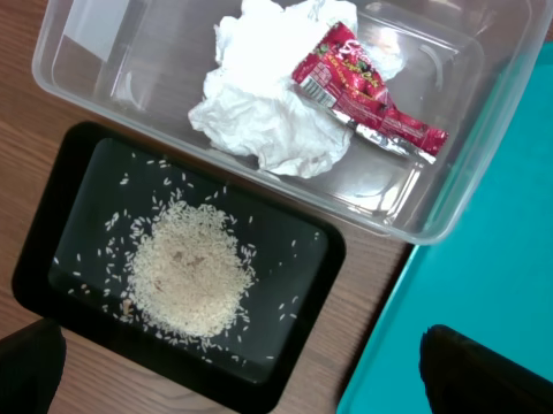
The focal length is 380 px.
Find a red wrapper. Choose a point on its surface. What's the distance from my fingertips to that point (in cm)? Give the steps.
Where the fingertips would meet: at (240, 340), depth ≈ 9.5 cm
Red wrapper: at (336, 75), depth ≈ 31.3 cm
Ahead = object depth − fingertip depth = 31.3 − 9.5 = 21.8 cm
Right of the fingertips ≈ 7.8 cm
Down from the fingertips ≈ -14.6 cm
Total distance = √(ahead² + right² + down²) = √(21.8² + 7.8² + (-14.6)²) = 27.4 cm
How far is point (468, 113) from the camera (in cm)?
32.5
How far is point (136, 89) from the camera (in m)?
0.364
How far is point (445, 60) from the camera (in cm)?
32.9
